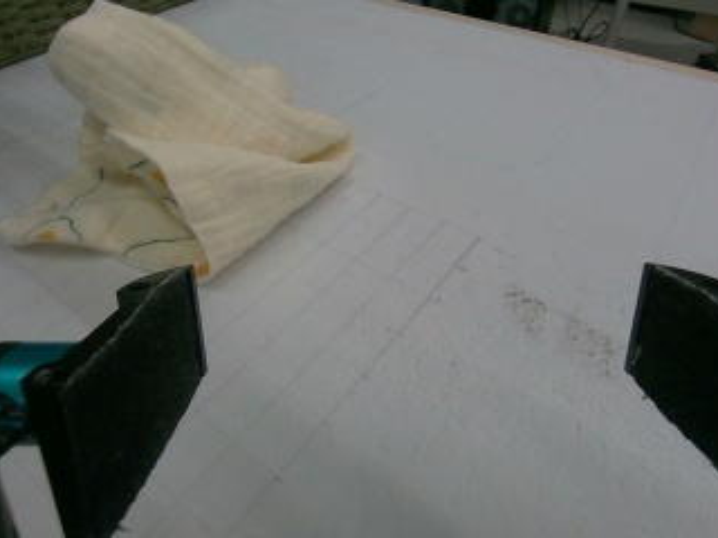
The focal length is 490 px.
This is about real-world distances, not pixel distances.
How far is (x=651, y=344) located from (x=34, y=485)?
0.594 feet

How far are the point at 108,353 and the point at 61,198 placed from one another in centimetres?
23.6

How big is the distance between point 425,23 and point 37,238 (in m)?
0.37

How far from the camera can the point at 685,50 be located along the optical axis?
200.7cm

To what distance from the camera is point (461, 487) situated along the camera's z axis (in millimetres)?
155

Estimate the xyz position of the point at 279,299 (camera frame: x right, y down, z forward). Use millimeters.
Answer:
(-34, 13, 211)

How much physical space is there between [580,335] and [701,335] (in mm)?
124

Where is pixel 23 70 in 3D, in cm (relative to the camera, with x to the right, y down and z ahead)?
(-26.2, -15.5, 38.0)

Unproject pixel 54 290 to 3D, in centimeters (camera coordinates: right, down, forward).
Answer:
(-13.5, 0.9, 21.7)

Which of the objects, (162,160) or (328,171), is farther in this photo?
(328,171)

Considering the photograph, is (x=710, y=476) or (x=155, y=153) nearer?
(x=710, y=476)

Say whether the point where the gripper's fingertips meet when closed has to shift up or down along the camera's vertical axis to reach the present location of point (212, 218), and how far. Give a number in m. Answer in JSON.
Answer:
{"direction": "up", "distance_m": 0.028}

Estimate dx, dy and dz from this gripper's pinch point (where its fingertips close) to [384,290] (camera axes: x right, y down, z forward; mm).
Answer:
(2, 3, 102)

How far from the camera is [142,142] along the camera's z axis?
0.21 metres

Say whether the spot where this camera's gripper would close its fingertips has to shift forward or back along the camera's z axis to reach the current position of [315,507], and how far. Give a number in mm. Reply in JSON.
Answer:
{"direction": "forward", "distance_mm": 39}

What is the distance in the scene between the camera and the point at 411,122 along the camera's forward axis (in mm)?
317

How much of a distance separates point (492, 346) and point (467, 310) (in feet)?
0.07

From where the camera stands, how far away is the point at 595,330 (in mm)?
198

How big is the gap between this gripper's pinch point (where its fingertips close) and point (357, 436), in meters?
0.08

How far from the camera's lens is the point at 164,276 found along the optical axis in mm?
88

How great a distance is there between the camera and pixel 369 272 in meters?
0.22

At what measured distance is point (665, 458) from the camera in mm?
160

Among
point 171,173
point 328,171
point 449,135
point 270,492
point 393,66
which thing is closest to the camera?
point 270,492

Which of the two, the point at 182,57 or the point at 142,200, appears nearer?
the point at 182,57

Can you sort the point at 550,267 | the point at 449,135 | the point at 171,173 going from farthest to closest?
1. the point at 449,135
2. the point at 550,267
3. the point at 171,173

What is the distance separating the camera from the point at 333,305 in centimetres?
20.8

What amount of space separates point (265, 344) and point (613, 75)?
1.109 ft
